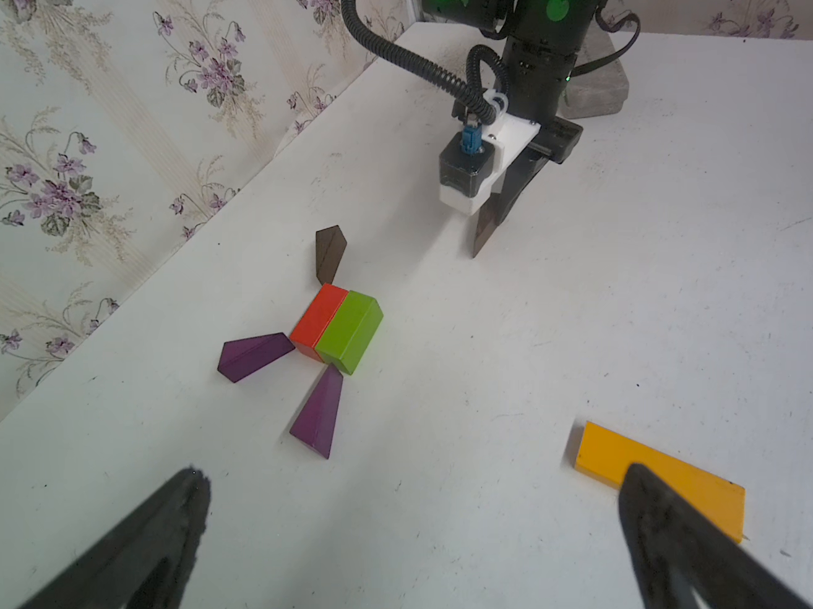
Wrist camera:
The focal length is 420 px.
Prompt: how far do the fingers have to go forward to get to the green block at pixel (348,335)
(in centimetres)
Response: Approx. 22.6 centimetres.

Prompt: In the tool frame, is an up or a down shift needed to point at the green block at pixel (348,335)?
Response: You'd move down.

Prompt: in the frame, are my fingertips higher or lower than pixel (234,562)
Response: In the frame, the fingertips appear higher than pixel (234,562).

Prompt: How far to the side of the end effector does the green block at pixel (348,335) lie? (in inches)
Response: Looks like 2.2 inches to the left.

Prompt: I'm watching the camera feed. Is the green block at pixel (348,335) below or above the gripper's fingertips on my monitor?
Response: In the photo, the green block at pixel (348,335) is above the gripper's fingertips.

